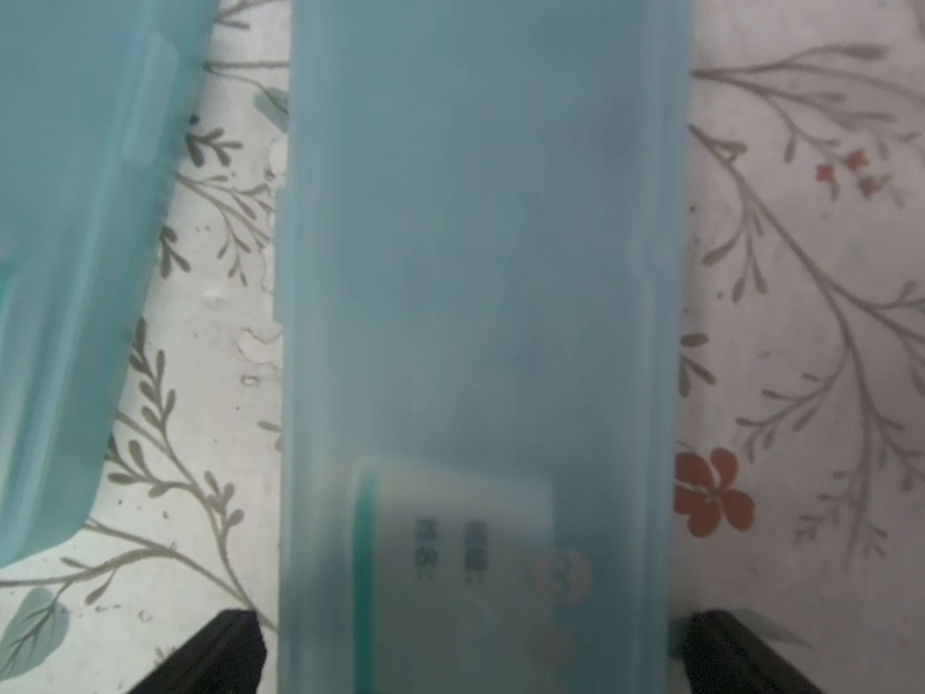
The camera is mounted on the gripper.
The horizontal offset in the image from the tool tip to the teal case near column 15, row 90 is 0.10 meters left.
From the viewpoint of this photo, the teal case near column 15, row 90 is 0.10 meters away.
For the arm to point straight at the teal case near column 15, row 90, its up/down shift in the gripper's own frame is 0.09 meters up.
